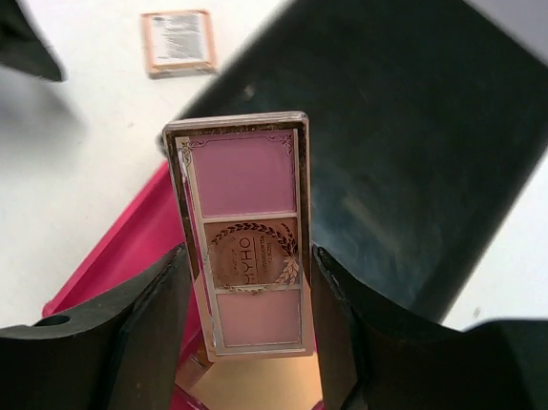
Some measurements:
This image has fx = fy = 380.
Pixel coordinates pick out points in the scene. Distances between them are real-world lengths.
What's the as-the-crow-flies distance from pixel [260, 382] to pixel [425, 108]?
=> Approximately 7.5 inches.
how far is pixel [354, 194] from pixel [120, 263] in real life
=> Close to 6.0 inches.
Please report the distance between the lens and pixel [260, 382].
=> The depth is 8.9 inches.
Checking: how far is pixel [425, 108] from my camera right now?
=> 8.5 inches or so.
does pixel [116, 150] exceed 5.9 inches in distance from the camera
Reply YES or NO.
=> YES
